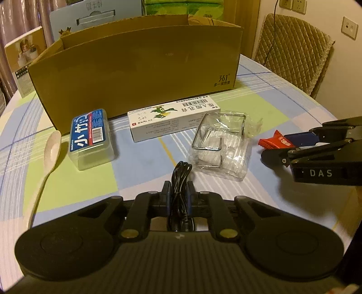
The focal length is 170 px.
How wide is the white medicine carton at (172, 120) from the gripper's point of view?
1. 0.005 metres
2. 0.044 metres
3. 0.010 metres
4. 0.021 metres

2. 0.044 metres

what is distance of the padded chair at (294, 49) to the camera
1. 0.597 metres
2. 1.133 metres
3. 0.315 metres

1. 0.597 metres

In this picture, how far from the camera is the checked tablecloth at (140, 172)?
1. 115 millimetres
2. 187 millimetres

2. 187 millimetres

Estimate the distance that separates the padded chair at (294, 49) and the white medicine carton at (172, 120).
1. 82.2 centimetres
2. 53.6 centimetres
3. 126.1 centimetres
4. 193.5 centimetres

1. 82.2 centimetres

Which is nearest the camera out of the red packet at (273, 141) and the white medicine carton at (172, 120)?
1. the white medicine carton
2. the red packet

2. the red packet

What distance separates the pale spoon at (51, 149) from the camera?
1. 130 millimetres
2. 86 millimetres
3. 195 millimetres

3. 195 millimetres

